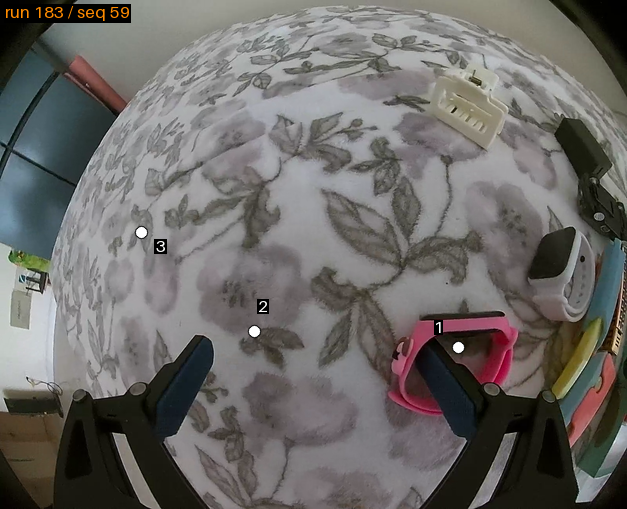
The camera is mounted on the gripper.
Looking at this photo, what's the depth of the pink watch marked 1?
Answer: around 10.3 cm
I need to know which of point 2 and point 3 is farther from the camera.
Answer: point 3
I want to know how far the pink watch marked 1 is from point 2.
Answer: around 11.4 cm
